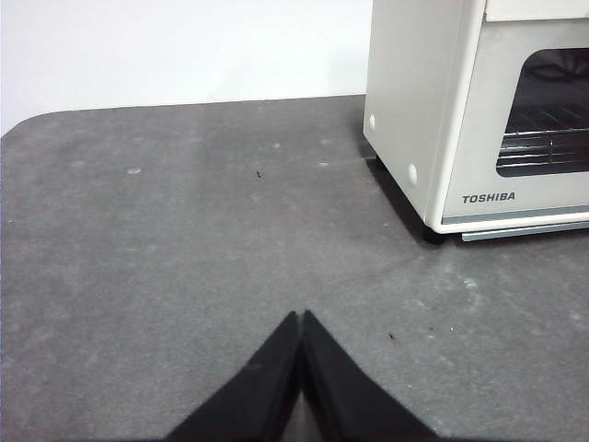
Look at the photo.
Operator: is pixel (409, 413) more distant from the lens than pixel (465, 313)
Return JSON.
Robot: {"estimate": false}
Operator: Give me the difference in range between pixel (289, 156) and pixel (466, 296), the first being farther. Answer in cm. Roughly is fine. Return JSON.
Robot: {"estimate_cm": 21}
Operator: Would you say pixel (340, 319) is behind pixel (189, 42), depth-wise, from the camera's view? Return JSON.
Robot: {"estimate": false}
Operator: Give the depth of pixel (207, 75) relative to the camera. Answer in cm. Roughly is fine. Return JSON.
Robot: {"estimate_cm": 67}
Operator: Roughly how far is pixel (409, 413) from pixel (465, 313) in the actual scene? Answer in cm. Roughly is fine. Return JSON.
Robot: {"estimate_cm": 24}
